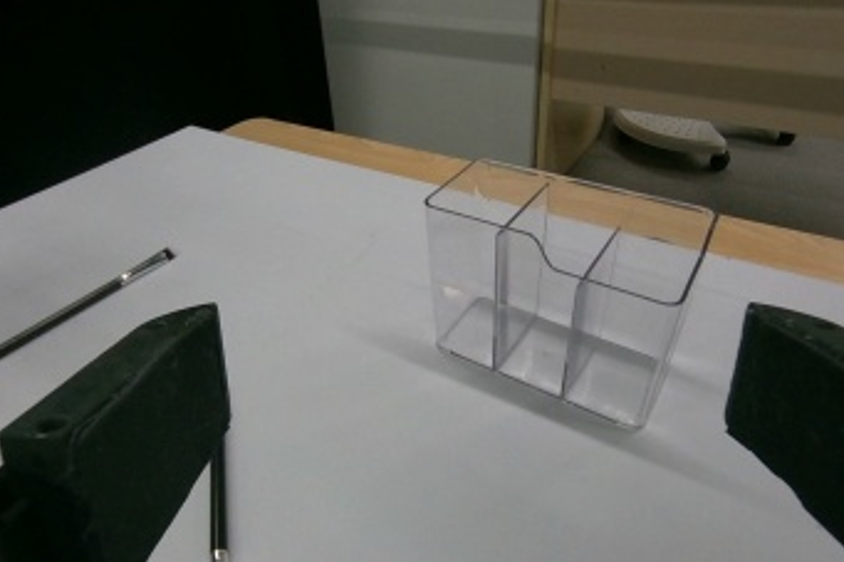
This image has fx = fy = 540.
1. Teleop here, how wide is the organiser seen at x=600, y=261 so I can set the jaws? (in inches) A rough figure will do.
5
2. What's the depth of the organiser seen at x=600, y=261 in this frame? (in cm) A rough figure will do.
27
